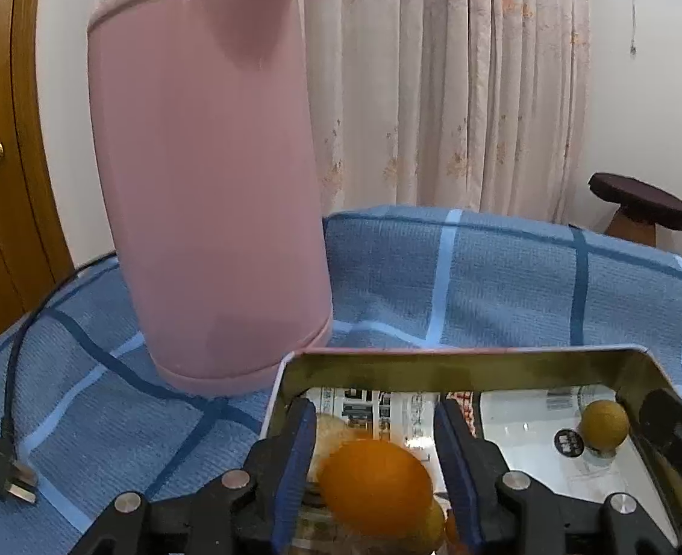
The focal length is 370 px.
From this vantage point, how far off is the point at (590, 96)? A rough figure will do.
179 centimetres
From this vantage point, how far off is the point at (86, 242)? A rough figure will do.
74 centimetres
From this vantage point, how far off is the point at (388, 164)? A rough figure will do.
110 centimetres
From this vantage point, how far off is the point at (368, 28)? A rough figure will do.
88 centimetres
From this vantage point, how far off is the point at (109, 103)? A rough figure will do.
13 centimetres
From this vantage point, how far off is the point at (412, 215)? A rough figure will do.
29 centimetres
